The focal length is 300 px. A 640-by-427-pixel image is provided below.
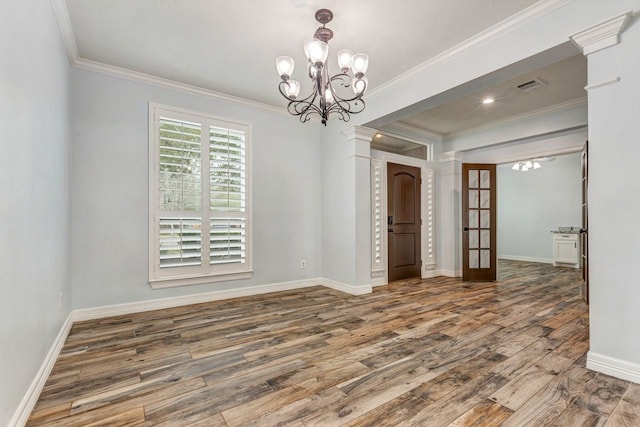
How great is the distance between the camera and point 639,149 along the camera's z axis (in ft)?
6.39

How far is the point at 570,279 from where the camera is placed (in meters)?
5.52

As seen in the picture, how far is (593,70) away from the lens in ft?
7.07

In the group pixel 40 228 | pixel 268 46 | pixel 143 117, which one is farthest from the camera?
pixel 143 117

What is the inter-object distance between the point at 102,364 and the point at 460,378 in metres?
2.58

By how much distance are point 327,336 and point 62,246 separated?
8.26 ft

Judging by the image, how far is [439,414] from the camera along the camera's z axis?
165 centimetres

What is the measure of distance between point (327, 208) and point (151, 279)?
2.63 meters

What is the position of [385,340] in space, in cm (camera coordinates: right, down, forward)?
(58, 112, 267)

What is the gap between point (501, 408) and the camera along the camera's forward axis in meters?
1.70

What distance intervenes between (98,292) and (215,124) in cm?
240

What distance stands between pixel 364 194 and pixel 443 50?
2.06 m

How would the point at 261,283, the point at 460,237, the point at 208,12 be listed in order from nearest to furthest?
the point at 208,12
the point at 261,283
the point at 460,237

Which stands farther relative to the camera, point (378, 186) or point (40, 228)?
point (378, 186)

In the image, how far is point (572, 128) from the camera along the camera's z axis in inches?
172

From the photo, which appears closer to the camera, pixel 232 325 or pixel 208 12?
pixel 208 12

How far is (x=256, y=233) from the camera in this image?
435 centimetres

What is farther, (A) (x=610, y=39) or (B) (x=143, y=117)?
(B) (x=143, y=117)

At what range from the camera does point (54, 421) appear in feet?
5.31

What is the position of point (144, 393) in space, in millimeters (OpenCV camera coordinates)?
(-1090, 1118, 1876)

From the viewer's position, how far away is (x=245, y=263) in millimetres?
4238

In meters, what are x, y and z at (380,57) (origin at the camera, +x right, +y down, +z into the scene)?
(0.63, -1.64, 3.17)

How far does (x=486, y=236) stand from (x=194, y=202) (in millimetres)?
5053
